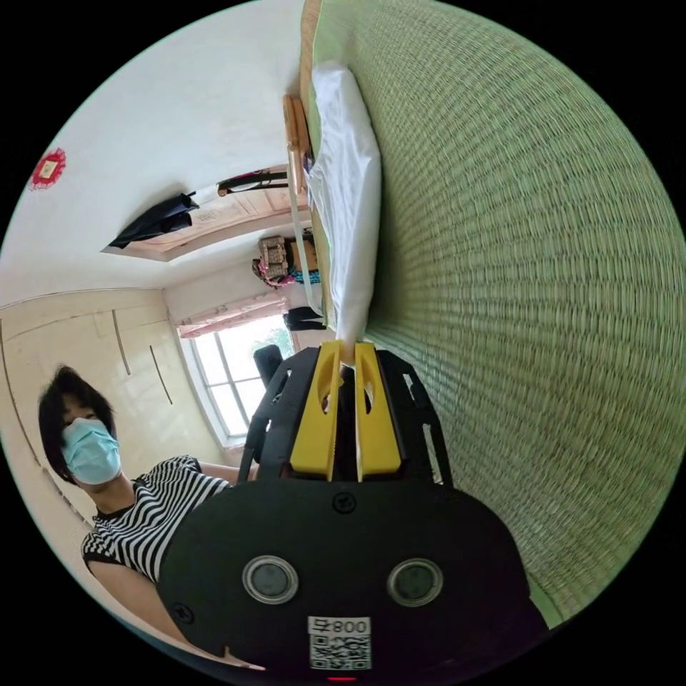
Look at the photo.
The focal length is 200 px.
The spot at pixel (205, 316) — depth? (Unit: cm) Somewhere near 281.4 cm.
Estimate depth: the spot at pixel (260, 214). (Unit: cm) 163.0 cm from the camera.
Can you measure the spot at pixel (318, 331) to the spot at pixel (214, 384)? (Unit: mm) I'd say 2332 mm.
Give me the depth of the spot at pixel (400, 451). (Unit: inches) Maybe 2.5 in.
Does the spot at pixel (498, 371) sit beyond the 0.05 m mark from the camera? Yep
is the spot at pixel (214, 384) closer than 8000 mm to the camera Yep
